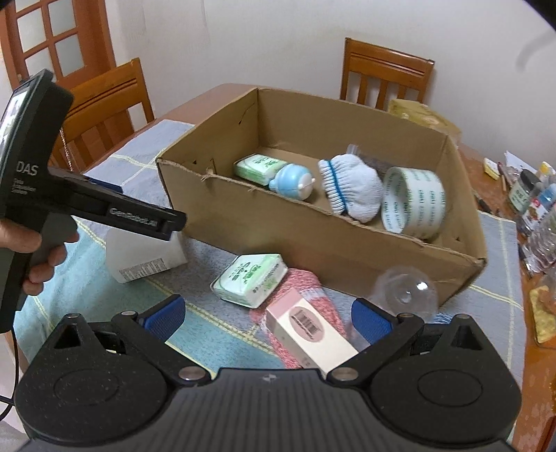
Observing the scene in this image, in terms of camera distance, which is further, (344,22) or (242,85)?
(344,22)

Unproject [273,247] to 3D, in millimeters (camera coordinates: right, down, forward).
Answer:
(3, 8, 227)

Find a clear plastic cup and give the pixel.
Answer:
[405, 289]

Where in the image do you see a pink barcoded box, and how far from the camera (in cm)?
(309, 330), 15.1 cm

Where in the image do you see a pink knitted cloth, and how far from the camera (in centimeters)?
(302, 282), 21.8 centimeters

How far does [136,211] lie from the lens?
156 mm

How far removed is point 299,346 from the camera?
0.482ft

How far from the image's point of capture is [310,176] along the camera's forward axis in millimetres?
301

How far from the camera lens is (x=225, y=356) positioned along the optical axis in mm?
208

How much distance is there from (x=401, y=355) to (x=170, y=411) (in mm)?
67

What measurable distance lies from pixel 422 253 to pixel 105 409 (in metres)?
0.185

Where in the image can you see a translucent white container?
[146,257]

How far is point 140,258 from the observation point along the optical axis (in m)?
0.234

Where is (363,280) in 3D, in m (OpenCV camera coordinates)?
(0.080, 0.035, 0.207)

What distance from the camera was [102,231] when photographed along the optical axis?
0.298 meters

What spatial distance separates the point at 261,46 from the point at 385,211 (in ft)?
3.827

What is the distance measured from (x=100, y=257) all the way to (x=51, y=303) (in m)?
0.093

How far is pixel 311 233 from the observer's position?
19.0 cm

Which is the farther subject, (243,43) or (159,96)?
(159,96)

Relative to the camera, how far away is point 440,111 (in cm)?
85.4

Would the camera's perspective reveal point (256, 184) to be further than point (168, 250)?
Yes

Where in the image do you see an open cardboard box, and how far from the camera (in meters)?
[278,226], 0.200 meters
